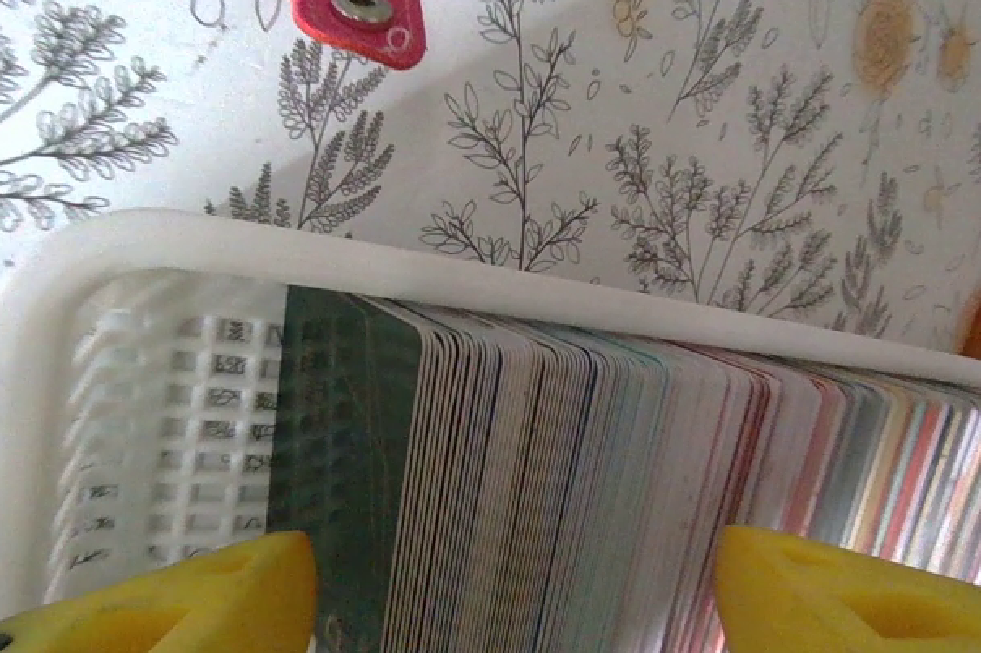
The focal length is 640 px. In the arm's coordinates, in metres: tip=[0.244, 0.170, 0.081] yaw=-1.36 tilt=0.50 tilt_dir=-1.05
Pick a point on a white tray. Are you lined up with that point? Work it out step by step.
White tray: pixel (135, 331)
Where the gripper would land: (483, 520)
Gap right in the image ≈ -0.048 m
Gap up in the image ≈ 0.024 m
Image right, in the arm's axes = (cos(yaw), sin(yaw)) = (cos(-1.36), sin(-1.36)) = (0.209, -0.978)
Image up, in the arm's axes = (-sin(yaw), cos(yaw)) = (0.978, 0.209)
Move = gap right * image right + gap up * image up = -0.048 * (0.209, -0.978) + 0.024 * (0.978, 0.209) = (0.013, 0.052) m
New position = tip + move = (0.244, 0.170) + (0.013, 0.052) = (0.257, 0.222) m
Distance to move = sqrt(0.013^2 + 0.052^2) = 0.054 m
Lined up (within 0.02 m)? 0.054 >= 0.02, so no
